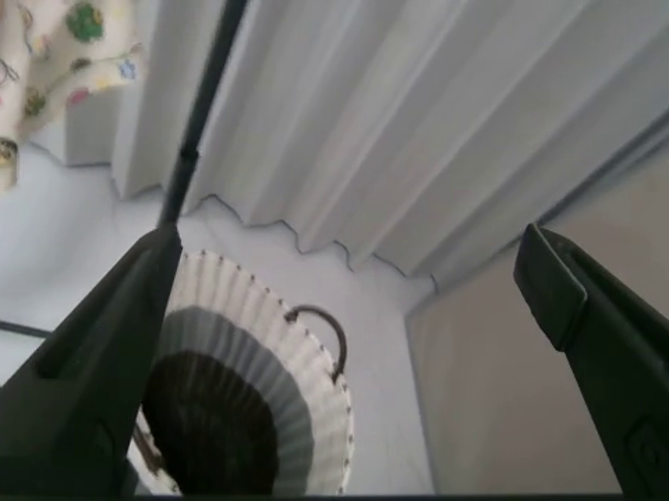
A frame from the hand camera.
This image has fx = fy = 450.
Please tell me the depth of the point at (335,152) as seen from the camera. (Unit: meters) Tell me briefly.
1.321 m, roughly.

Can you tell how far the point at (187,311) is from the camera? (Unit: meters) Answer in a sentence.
The camera is 0.909 m from the point at (187,311).

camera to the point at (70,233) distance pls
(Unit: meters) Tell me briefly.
Depth: 1.190 m.

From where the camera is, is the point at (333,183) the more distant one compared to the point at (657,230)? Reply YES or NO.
YES

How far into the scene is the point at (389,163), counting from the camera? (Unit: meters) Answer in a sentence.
I'd say 1.381 m.

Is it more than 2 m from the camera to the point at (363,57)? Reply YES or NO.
NO

